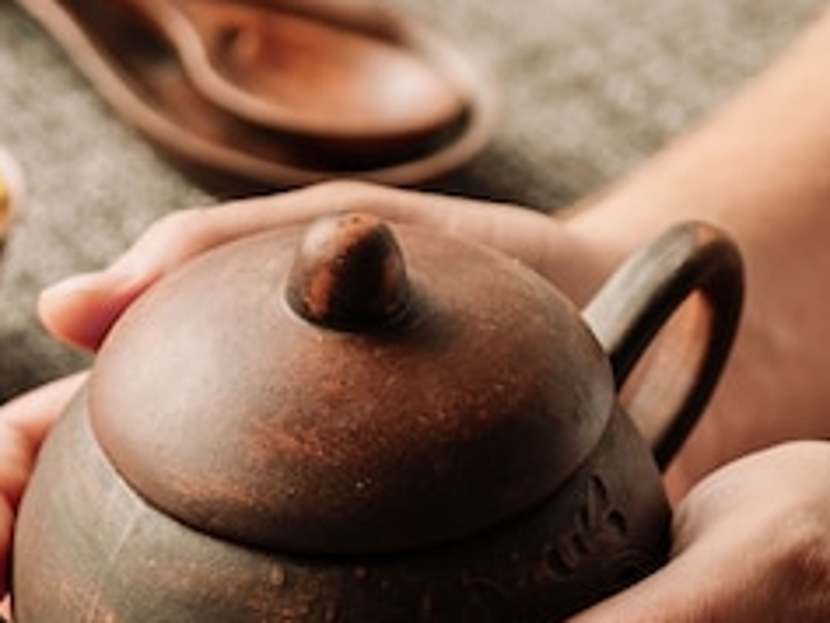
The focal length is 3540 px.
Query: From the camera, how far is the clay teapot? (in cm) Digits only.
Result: 58.8
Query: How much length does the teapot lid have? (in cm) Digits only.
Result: 8.7
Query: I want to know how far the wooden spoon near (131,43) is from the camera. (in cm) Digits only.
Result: 89.2
